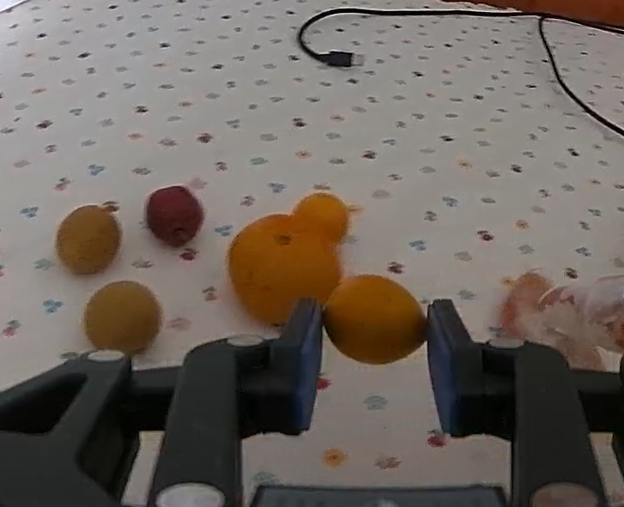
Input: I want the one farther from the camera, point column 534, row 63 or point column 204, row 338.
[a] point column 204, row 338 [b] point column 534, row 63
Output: [b]
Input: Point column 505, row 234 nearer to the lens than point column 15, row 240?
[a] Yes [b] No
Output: [b]
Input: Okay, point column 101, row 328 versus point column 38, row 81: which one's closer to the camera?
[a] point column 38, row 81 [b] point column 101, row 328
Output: [b]
